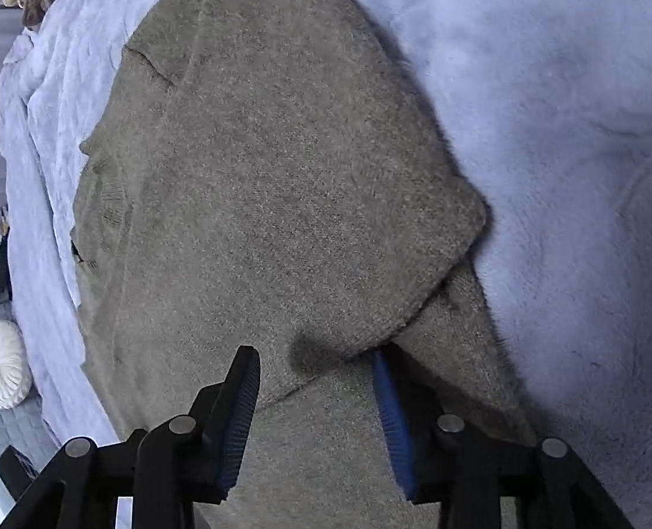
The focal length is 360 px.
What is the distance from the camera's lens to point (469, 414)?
8.8 cm

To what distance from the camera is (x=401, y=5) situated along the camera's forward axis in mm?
76

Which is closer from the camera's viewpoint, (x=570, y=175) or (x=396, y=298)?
(x=570, y=175)

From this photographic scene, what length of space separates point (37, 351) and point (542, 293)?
134.7 centimetres

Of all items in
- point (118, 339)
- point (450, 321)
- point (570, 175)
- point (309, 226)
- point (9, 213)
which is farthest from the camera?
point (9, 213)

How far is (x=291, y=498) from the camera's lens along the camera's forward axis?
154mm

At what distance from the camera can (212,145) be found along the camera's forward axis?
132 mm

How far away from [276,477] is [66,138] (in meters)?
0.33

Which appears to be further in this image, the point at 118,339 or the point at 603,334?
the point at 118,339

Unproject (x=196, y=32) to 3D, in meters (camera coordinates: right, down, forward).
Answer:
(-0.056, -0.102, 0.126)

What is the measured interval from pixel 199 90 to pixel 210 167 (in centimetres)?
3.5

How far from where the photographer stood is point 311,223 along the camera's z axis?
107 millimetres

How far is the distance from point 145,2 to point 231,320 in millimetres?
186

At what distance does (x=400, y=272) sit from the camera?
0.294ft

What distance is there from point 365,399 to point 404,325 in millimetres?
35

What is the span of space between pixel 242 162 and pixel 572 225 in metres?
0.11

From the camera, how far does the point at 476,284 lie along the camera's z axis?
0.275 ft

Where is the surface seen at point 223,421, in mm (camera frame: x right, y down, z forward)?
(-25, 39, 79)

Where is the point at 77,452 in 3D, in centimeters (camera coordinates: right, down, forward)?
(-5.6, 4.3, 5.9)

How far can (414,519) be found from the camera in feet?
0.36

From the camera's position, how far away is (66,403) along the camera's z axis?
0.57 m

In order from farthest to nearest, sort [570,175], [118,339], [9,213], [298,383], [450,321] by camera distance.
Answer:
[9,213]
[118,339]
[298,383]
[450,321]
[570,175]

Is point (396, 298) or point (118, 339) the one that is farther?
point (118, 339)
